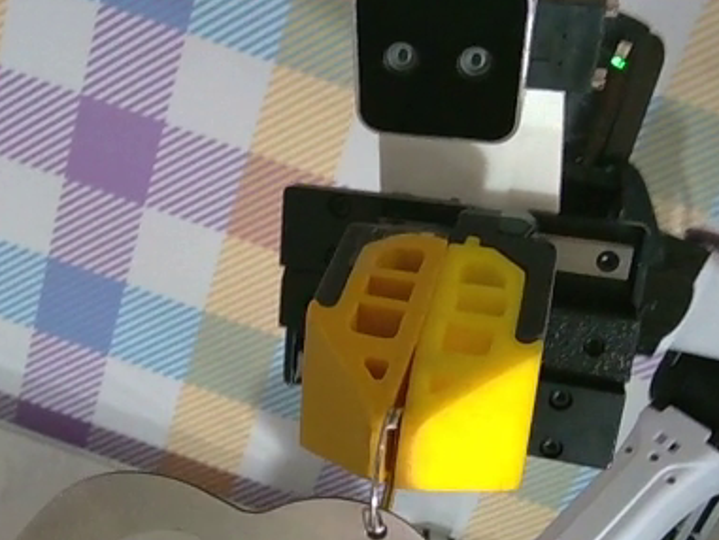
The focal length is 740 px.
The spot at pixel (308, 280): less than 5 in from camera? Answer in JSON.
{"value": false}
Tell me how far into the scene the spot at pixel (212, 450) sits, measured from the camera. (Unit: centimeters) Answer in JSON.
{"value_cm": 82.6}
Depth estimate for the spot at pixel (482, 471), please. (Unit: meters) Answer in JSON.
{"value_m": 0.145}
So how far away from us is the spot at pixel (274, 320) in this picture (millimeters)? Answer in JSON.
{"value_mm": 783}
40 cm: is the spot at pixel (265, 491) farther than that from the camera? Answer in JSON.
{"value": true}
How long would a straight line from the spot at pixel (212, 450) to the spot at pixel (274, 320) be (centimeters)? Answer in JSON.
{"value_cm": 17.5}
